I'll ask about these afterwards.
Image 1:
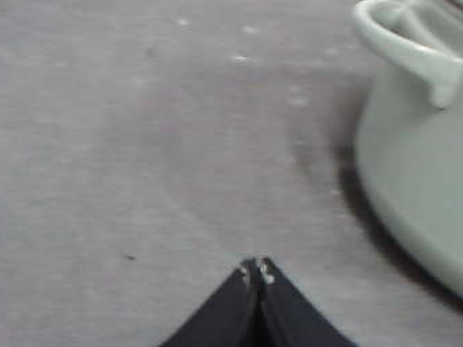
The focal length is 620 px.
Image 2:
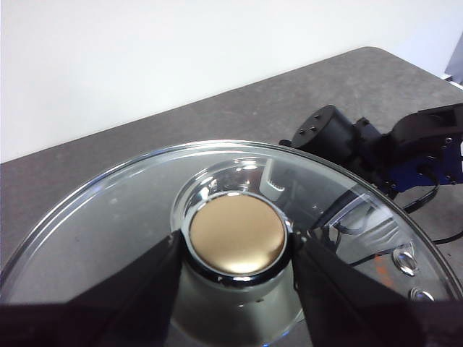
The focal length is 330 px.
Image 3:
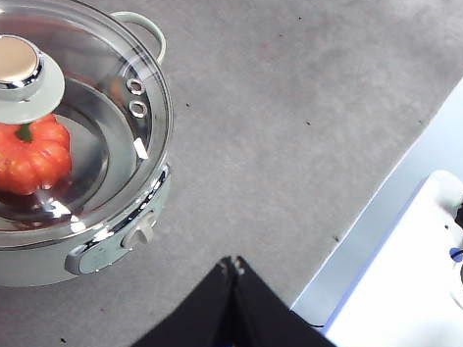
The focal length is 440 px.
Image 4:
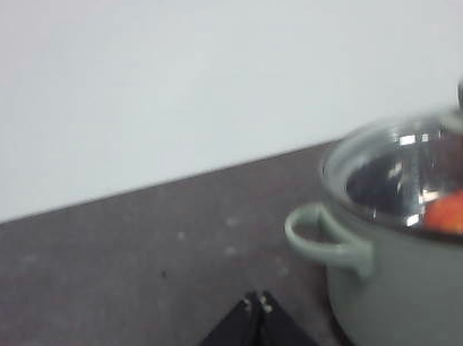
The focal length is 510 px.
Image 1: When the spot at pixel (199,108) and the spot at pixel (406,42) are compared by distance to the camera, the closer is the spot at pixel (406,42).
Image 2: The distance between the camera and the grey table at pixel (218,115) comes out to 0.87 m.
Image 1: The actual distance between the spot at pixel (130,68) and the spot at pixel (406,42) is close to 0.26 m.
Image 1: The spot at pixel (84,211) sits 0.33 m from the camera.
